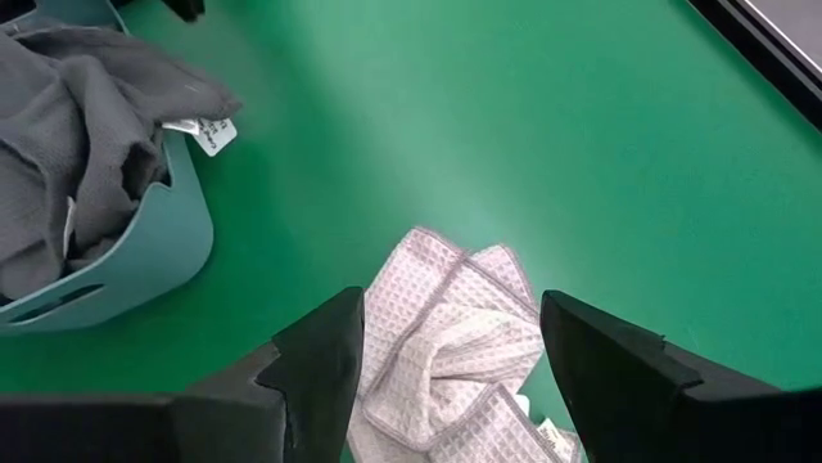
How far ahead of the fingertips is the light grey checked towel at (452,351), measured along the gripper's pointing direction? The light grey checked towel at (452,351): 14.2 cm.
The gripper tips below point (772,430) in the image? No.
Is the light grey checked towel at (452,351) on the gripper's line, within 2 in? no
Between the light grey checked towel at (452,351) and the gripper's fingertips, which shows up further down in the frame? In the frame, the light grey checked towel at (452,351) appears further down.
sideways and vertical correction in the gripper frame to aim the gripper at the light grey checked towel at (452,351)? Go 1.4 cm to the right and 11.9 cm down.
